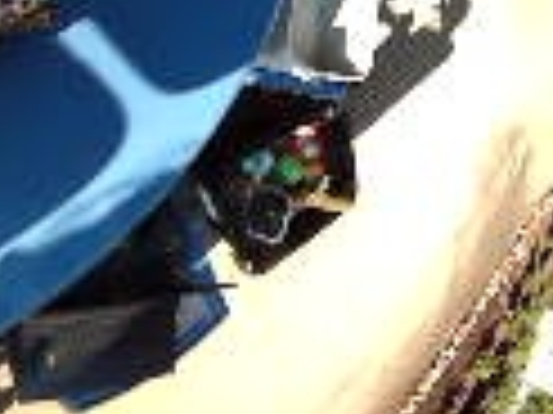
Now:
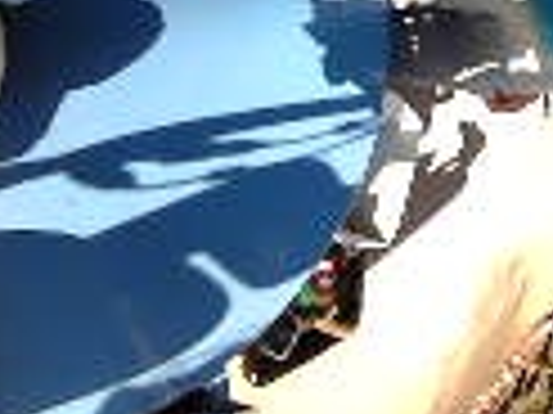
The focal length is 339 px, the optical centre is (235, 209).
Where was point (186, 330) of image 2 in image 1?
[82, 164]
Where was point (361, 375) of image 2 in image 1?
[367, 252]
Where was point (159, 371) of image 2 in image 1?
[52, 221]
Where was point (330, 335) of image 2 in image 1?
[324, 209]
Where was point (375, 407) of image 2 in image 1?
[390, 289]
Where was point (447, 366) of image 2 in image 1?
[457, 242]
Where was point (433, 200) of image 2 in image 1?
[421, 62]
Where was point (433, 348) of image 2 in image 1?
[441, 224]
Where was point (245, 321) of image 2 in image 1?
[163, 145]
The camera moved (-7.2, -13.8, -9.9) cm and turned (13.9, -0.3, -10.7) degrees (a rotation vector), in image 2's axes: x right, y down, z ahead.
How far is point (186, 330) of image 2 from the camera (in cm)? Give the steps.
Same point in image 1: (82, 164)
Lens distortion: too large to triangulate
Depth by eye ≈ 37.7 cm
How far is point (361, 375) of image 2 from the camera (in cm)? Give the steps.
Same point in image 1: (367, 252)
Lens distortion: too large to triangulate
Depth by eye ≈ 198.8 cm
